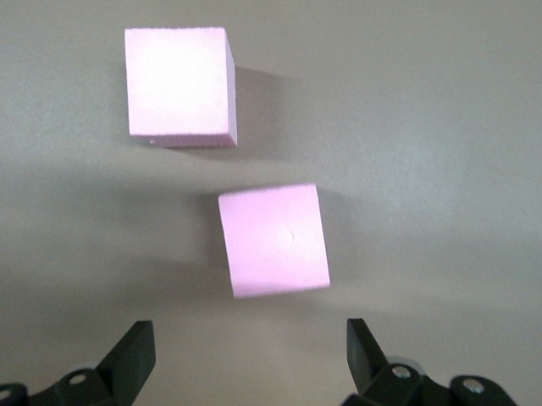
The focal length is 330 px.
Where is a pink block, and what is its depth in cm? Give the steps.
Position in the image: (273, 234)
Endpoints: (267, 189), (281, 292)
Apparent size = √((281 - 267)² + (292 - 189)²) = 104 px
True size ≈ 6.4 cm
Distance = focal length × true size / apparent size = 330 × 6.4 / 104 = 20.3 cm
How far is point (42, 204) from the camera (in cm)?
25.3
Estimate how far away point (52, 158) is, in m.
0.251
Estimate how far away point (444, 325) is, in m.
0.262
